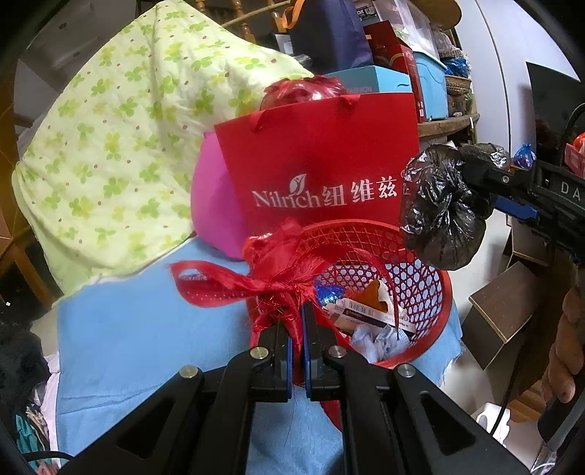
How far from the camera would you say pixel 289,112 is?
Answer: approx. 26.1 centimeters
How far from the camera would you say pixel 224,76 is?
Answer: approx. 53.9 centimeters
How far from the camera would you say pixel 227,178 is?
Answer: approx. 49.0 centimeters
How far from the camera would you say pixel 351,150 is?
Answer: approx. 29.0 centimeters
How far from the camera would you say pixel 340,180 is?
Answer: approx. 32.2 centimeters
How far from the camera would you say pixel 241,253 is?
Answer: approx. 54.6 centimeters
